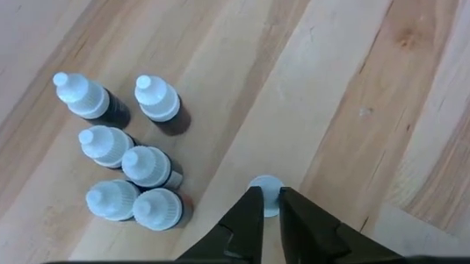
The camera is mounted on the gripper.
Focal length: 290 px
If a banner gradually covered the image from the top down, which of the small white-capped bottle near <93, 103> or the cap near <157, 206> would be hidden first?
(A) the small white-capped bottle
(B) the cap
A
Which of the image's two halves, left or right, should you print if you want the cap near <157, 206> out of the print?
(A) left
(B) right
B
